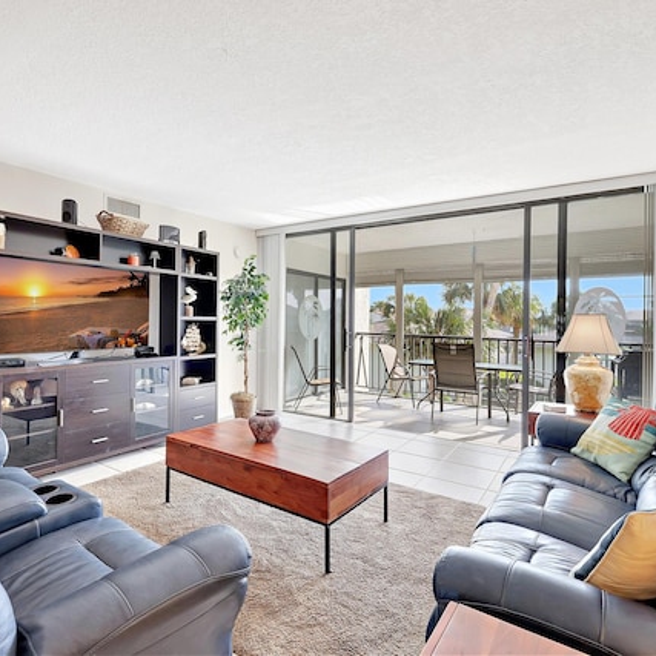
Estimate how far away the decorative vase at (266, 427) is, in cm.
266.0
